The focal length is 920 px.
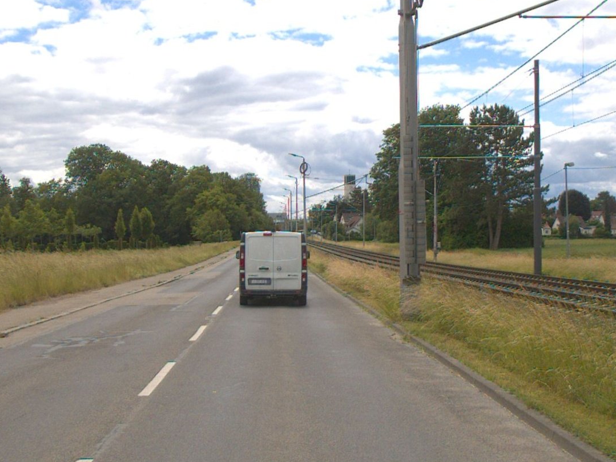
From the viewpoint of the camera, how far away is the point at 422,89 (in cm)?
1844

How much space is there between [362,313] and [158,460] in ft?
53.8

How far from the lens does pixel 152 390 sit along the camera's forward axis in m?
10.3

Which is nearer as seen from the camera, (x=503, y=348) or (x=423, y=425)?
(x=423, y=425)

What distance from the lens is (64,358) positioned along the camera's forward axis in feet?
45.2

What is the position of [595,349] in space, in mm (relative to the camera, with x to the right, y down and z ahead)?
(2981, 1171, 9564)

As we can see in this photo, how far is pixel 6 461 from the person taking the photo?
7.00 metres

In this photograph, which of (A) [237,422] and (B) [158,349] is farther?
(B) [158,349]

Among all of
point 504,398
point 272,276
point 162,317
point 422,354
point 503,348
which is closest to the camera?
point 504,398

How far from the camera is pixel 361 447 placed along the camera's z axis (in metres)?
7.38

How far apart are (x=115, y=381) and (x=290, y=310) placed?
12653mm

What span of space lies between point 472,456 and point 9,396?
5.50m

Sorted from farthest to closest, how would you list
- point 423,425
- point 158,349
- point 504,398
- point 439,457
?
1. point 158,349
2. point 504,398
3. point 423,425
4. point 439,457

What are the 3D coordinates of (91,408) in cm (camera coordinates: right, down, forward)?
(-221, 172, 934)

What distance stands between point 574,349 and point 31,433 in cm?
546

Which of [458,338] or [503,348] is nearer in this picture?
[503,348]

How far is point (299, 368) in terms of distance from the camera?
1225 centimetres

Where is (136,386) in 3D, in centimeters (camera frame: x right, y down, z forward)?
(-200, 173, 1070)

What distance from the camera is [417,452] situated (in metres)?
7.21

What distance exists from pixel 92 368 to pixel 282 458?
6.25 m

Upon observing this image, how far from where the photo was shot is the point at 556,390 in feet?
30.6

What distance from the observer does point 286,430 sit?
26.2 feet

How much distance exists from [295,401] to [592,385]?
9.92 ft
